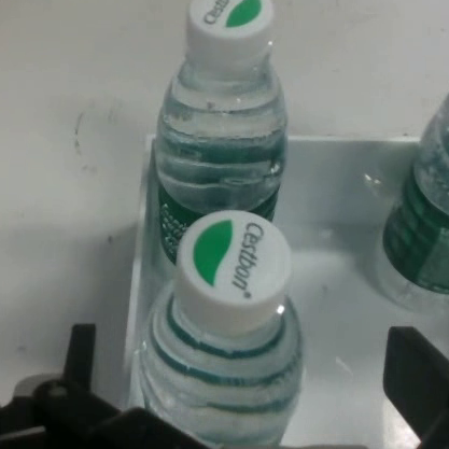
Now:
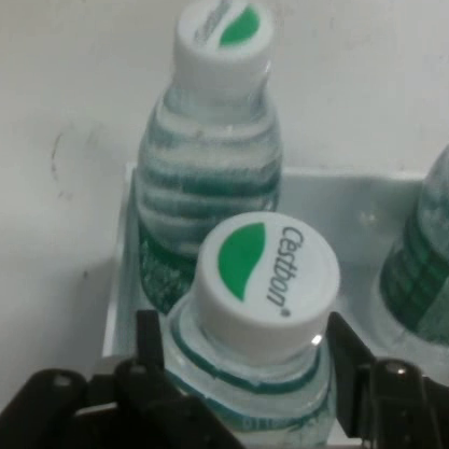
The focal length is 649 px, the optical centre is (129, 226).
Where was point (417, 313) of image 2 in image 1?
[417, 264]
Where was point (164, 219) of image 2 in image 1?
[181, 184]
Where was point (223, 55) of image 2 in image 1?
[229, 35]
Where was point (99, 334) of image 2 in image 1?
[125, 294]
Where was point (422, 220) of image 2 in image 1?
[418, 177]
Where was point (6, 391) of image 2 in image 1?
[43, 346]
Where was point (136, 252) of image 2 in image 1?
[156, 217]
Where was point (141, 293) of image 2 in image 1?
[162, 252]
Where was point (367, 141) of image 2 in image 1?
[373, 109]
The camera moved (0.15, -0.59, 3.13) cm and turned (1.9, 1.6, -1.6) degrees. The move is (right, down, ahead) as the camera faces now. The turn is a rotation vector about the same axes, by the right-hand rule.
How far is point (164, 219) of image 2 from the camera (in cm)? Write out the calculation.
Same point in image 1: (181, 184)
Lens distortion: small
Without the rotation = (181, 184) rotated by (-1.9, -1.6, 1.6) degrees = (164, 207)
Disparity in y = 207 - 219 = -12 px
Pixels from centre = 207 - 226 = -19 px
Depth = (focal length * move down - pixels from centre * move ahead) / disparity = (649 * (-0.59) - (-19) * 3.13) / (-12) = (-382.91 - (-59.47)) / (-12) = -323.44 / (-12) = 27.0 cm
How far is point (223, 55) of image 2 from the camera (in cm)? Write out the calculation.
Same point in image 1: (229, 35)
Lens distortion: small
Without the rotation = (229, 35) rotated by (-1.9, -1.6, 1.6) degrees = (215, 61)
Disparity in x = 215 - 223 = -8 px, too small to triangulate
Depth by eye: about 20.7 cm
